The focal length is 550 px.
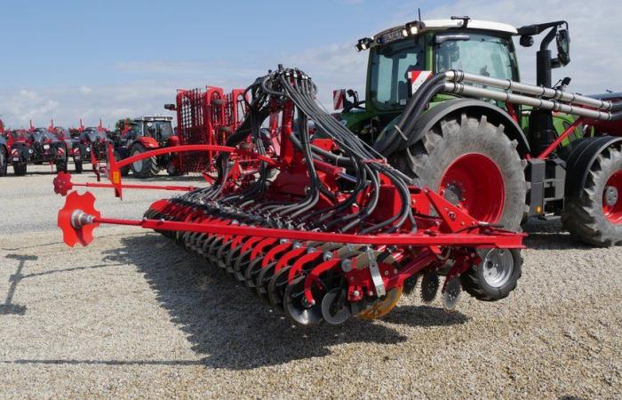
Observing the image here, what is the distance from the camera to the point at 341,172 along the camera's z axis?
385 cm

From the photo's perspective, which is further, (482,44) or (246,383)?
(482,44)

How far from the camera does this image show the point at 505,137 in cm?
438

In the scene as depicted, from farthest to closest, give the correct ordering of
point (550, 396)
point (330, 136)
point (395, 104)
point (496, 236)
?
point (395, 104)
point (330, 136)
point (496, 236)
point (550, 396)

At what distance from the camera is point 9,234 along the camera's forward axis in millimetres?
6641

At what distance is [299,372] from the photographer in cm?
264

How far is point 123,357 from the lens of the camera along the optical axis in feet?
9.35

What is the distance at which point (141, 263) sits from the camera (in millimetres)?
4836

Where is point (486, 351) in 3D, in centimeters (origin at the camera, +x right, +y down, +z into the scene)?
(90, 78, 285)

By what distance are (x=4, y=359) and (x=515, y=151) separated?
379cm

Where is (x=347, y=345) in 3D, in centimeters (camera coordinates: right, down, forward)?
(20, 78, 295)

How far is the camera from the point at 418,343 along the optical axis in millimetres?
2965

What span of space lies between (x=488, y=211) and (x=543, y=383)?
2.16 m

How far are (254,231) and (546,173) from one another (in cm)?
327

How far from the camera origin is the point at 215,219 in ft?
13.6

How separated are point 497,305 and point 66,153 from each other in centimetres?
1566

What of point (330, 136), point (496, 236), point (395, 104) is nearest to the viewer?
point (496, 236)

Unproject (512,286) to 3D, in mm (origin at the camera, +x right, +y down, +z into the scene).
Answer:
(1191, 513, 3273)

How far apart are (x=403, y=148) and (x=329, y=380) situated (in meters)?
1.92

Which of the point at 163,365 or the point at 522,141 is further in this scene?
the point at 522,141

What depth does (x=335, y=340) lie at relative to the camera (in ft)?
9.90

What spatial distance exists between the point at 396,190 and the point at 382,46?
265 cm

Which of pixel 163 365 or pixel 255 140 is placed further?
pixel 255 140
